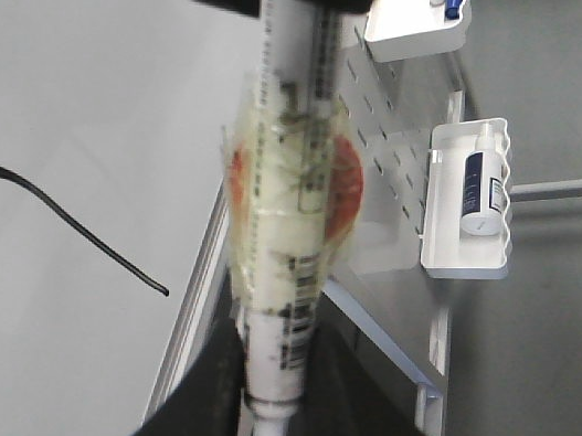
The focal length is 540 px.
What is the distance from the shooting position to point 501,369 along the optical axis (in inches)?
37.71

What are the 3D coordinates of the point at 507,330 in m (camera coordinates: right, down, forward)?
(0.384, 0.199, 0.988)

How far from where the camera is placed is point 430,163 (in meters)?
0.656

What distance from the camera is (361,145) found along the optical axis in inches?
18.37

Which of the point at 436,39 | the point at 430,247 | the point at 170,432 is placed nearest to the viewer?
the point at 170,432

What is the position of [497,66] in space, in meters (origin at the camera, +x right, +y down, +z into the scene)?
(0.492, -0.362, 1.315)

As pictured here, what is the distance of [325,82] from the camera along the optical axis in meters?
0.083

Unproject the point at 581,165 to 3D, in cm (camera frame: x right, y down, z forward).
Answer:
(57.2, -10.5, 109.5)

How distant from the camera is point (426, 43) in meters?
0.476

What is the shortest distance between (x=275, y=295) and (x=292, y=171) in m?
0.022

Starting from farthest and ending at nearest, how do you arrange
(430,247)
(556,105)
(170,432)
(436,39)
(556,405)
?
(556,105) > (556,405) > (430,247) > (436,39) > (170,432)

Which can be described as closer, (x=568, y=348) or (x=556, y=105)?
(x=568, y=348)

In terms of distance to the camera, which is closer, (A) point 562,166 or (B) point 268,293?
(B) point 268,293

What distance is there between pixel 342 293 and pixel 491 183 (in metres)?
0.276

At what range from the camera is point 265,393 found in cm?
9.9

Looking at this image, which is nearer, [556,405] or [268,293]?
[268,293]

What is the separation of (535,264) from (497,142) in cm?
49.2

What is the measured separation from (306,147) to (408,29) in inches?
17.22

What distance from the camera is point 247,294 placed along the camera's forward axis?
9.6 centimetres

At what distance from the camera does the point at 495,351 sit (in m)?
0.976

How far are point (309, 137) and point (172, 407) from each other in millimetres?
45

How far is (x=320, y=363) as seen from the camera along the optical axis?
95 mm

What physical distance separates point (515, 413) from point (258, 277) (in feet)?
3.121
